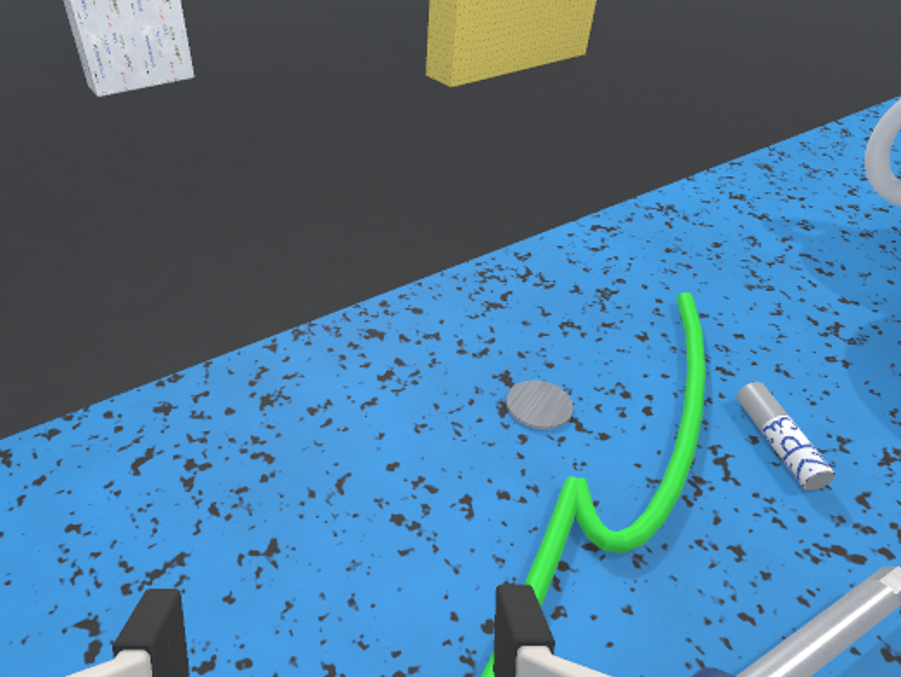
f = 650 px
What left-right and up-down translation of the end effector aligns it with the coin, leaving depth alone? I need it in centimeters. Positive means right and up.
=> [7.2, 1.9]
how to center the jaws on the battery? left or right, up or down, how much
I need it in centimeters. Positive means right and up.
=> [15.2, 1.4]
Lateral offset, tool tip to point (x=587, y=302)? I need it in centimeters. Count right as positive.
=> 10.6
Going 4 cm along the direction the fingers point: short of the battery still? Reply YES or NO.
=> YES.
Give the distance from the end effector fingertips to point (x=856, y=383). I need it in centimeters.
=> 24.0
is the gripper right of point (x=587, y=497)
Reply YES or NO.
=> NO.
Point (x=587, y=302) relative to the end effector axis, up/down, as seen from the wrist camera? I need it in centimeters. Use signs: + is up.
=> 5.0
